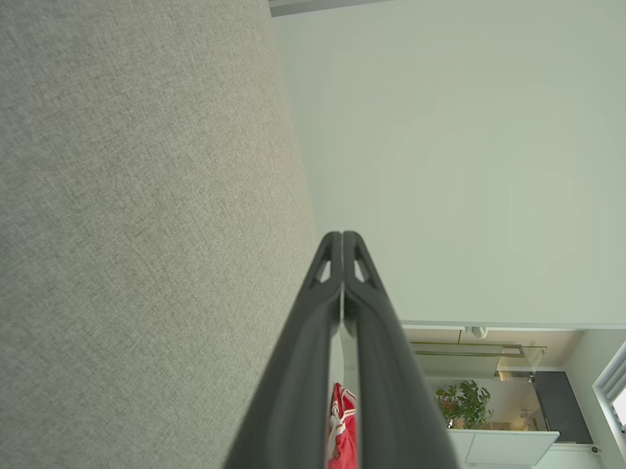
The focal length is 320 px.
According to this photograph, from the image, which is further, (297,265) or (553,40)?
(553,40)

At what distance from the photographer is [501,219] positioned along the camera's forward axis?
2.483 feet

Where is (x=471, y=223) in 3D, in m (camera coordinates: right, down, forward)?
(0.399, -0.026, 0.780)

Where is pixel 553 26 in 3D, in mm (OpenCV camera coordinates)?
(436, -379, 528)

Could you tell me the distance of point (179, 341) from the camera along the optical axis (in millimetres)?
195

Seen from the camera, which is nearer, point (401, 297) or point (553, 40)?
point (553, 40)

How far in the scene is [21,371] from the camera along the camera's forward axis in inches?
4.89

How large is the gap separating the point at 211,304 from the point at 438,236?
2.357ft

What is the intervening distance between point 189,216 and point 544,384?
4.413m

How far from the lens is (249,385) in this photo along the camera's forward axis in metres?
0.268

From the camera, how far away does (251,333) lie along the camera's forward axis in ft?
0.881

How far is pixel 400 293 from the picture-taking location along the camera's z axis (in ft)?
3.160

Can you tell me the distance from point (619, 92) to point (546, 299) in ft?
1.848

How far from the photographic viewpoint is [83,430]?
148 mm

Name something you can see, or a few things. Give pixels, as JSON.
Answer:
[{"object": "garment", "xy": [342, 426]}]

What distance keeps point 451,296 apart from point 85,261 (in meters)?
0.958

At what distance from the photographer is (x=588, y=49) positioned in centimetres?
53.5

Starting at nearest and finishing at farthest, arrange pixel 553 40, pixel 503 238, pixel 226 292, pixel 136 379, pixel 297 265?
pixel 136 379 → pixel 226 292 → pixel 297 265 → pixel 553 40 → pixel 503 238
